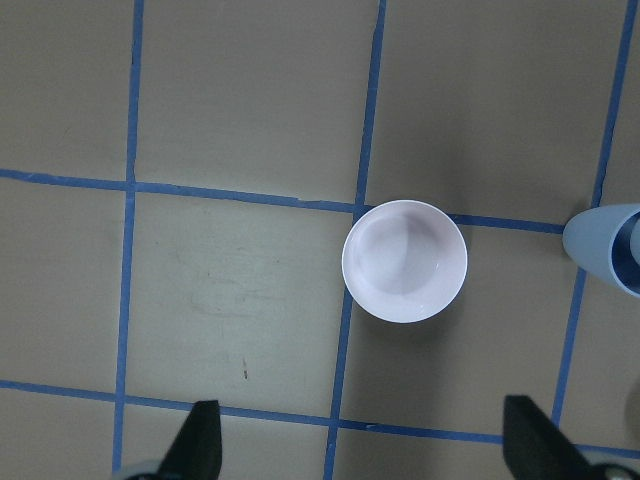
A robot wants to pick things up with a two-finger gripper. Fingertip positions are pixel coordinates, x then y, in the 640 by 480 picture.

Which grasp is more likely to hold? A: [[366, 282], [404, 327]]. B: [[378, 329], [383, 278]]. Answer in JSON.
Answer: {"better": "B", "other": "slips"}

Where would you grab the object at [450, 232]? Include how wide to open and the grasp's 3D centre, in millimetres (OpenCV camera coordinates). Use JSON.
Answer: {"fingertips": [[422, 242], [471, 251]], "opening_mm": 50, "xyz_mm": [126, 5, 469]}

